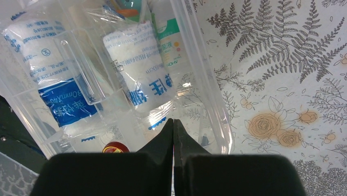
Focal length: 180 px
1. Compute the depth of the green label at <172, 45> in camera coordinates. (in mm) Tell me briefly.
Looks like 180 mm.
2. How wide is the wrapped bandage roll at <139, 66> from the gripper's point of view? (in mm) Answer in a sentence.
It's about 26 mm across.
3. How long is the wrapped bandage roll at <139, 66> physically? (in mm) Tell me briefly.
50 mm end to end.
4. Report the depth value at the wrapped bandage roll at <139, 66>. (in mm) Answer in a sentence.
That's 103 mm.
